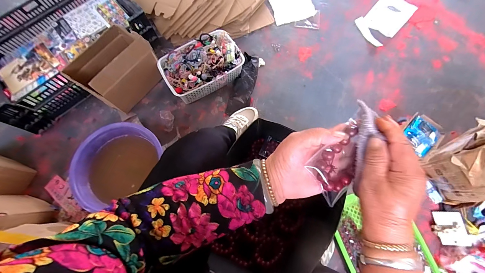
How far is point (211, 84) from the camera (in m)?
0.765
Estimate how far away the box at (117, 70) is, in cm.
77.0
